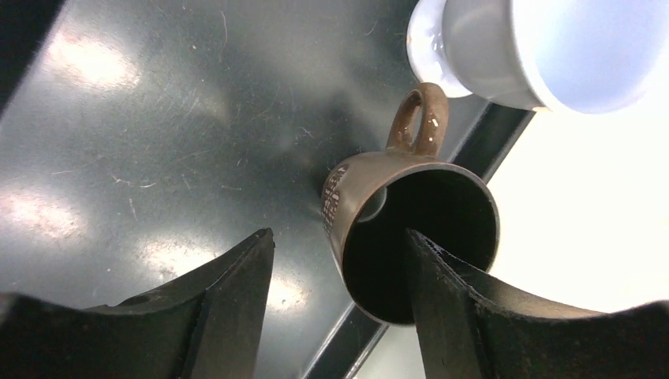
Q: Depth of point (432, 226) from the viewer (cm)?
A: 17.2 centimetres
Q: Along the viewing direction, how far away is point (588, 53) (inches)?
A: 5.8 inches
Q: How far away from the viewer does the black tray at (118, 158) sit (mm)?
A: 170 millimetres
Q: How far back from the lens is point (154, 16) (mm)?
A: 158 millimetres
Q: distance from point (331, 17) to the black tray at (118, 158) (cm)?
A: 13.1 centimetres
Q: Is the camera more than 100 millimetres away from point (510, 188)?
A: yep
